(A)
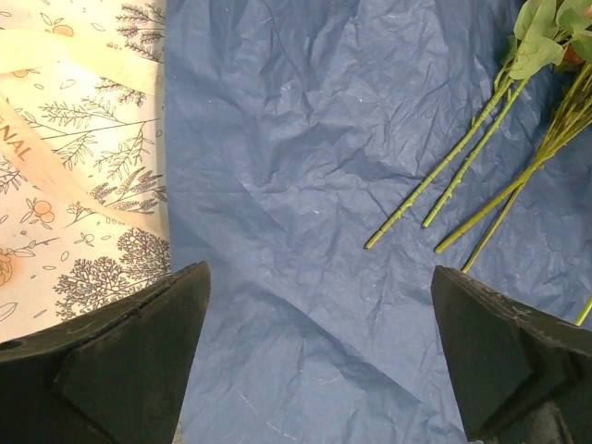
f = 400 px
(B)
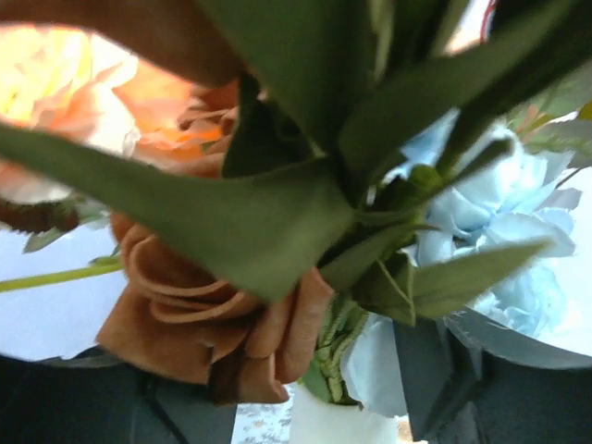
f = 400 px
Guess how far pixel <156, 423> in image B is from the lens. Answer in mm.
70 millimetres.
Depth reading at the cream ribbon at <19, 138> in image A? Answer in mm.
291 millimetres.
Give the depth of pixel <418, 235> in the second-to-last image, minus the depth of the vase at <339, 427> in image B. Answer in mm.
126 millimetres.
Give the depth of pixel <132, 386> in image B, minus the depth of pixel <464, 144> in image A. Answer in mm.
-332 millimetres.
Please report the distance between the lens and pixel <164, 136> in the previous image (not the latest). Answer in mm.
298 millimetres.
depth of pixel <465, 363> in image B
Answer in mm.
68 millimetres.
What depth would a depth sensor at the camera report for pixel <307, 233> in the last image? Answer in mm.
72 millimetres.
